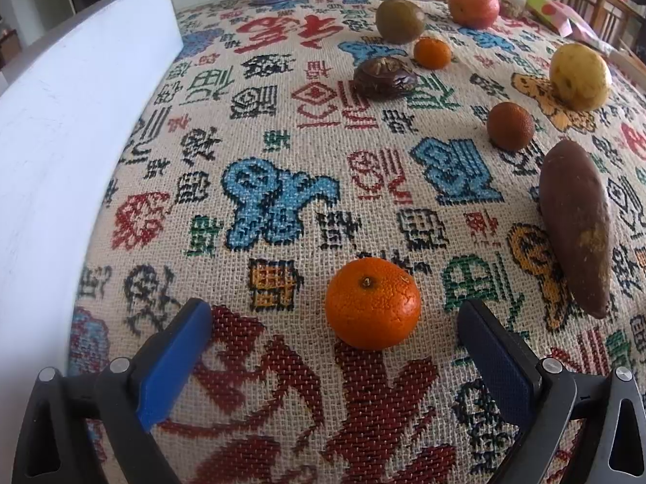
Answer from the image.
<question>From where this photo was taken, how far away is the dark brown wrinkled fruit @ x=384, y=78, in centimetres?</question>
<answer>17.5 centimetres</answer>
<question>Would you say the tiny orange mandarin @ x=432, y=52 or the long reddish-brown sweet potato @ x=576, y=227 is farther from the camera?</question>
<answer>the tiny orange mandarin</answer>
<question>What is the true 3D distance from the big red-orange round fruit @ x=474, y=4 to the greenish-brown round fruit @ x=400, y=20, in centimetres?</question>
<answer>13.5 centimetres</answer>
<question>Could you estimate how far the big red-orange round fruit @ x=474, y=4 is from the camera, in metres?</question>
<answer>0.257 metres</answer>
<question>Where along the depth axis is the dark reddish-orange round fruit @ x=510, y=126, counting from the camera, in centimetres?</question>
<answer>14.6 centimetres</answer>
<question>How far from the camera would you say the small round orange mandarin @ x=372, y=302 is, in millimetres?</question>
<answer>89 millimetres</answer>
